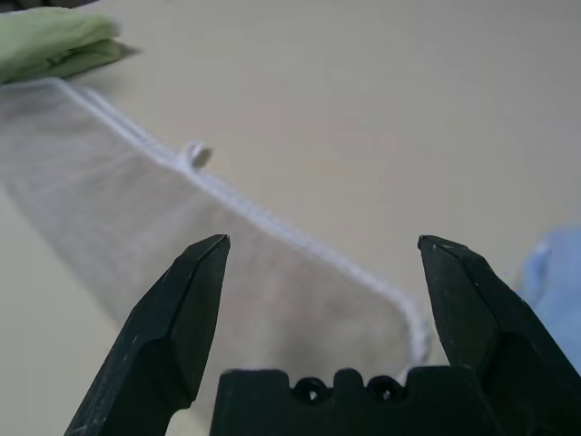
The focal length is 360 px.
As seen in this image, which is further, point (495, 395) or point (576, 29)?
point (576, 29)

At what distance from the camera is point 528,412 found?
0.238 feet

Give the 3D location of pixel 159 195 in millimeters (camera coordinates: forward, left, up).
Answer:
(282, 101, 20)

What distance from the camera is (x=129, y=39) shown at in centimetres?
52.6

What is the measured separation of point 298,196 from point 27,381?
205 millimetres

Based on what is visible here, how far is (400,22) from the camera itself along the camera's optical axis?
20.77 inches

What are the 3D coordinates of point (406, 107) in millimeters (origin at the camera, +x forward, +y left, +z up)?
(365, -124, 117)

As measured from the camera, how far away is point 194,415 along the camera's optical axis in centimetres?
17.8

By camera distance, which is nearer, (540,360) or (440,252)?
(540,360)

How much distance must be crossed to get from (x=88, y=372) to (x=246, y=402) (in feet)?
0.573

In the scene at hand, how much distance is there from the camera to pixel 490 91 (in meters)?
0.381

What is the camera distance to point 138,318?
8.2cm

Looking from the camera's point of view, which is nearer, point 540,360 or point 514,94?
point 540,360

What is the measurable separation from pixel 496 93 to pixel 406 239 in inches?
9.68

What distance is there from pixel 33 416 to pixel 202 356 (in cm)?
14.8

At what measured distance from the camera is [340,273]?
0.757 ft

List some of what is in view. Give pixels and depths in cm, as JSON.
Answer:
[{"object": "towel", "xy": [181, 237], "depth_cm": 25.2}]

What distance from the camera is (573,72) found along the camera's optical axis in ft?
1.325
